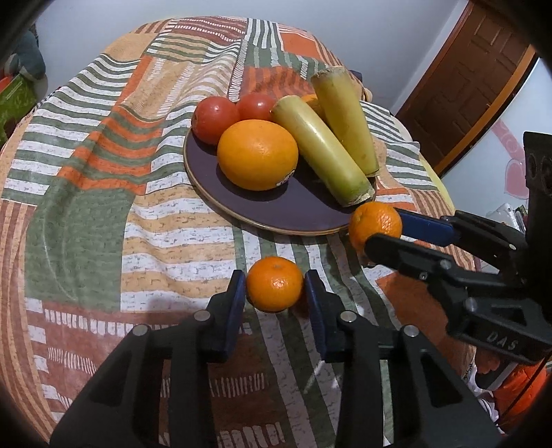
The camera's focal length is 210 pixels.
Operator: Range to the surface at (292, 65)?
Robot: Roughly 32.2cm from the viewpoint.
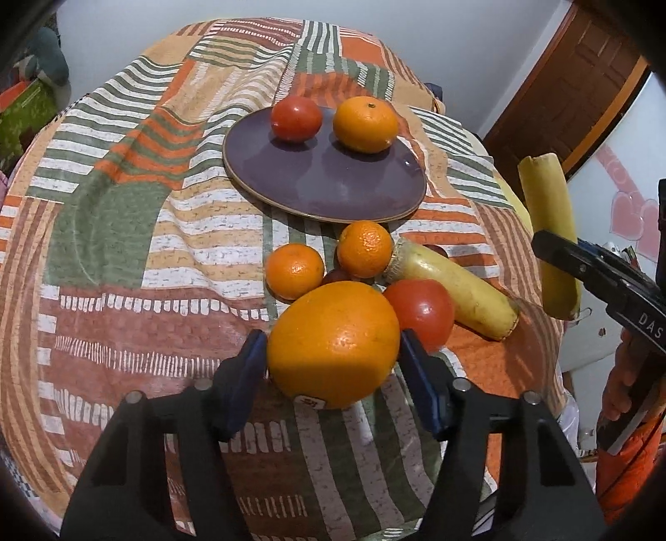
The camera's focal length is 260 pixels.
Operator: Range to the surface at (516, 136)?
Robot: Roughly 142.5cm from the viewpoint.
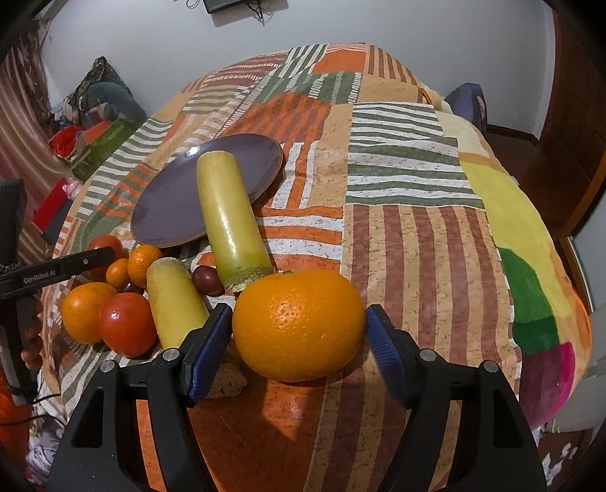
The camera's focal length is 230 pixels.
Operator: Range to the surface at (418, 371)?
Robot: Roughly 6.4cm from the viewpoint.
